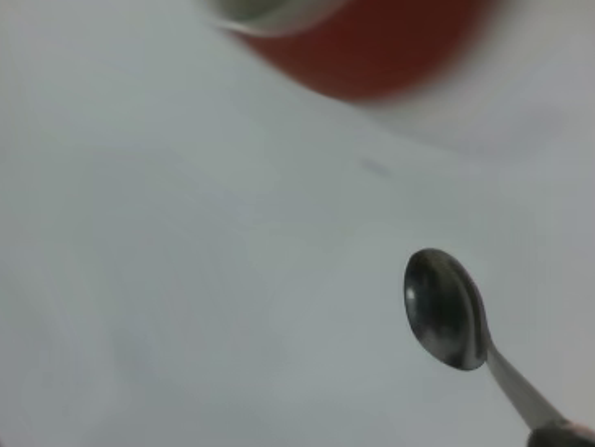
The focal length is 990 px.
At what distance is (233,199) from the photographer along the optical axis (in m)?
0.450

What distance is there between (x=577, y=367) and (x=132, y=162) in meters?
0.246

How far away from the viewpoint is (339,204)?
0.413 meters

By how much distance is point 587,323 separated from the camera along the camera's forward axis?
1.128 feet

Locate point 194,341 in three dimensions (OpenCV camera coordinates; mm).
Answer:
(-47, 54, 450)

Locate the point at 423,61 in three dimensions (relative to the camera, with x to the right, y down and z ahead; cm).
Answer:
(4.5, -5.8, 36.0)

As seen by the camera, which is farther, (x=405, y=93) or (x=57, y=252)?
(x=57, y=252)

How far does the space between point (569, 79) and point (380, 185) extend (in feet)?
0.273

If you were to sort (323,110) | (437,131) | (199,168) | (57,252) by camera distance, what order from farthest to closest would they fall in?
1. (57,252)
2. (199,168)
3. (323,110)
4. (437,131)

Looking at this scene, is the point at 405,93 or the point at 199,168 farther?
the point at 199,168

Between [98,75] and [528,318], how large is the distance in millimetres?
274

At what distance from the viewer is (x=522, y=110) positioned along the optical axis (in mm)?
372

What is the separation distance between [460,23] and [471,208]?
0.068m

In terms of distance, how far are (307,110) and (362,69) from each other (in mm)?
85

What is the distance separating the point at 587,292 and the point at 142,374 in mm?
216

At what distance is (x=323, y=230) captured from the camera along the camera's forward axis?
0.416 meters

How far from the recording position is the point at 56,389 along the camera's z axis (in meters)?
0.504

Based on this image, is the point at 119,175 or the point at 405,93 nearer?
the point at 405,93

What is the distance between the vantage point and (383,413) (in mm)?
386

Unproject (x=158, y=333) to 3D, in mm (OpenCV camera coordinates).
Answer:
(-65, 52, 465)

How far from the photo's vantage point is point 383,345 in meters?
0.390

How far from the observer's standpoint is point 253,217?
441 mm

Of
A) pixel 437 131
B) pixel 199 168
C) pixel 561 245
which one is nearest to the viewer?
pixel 561 245
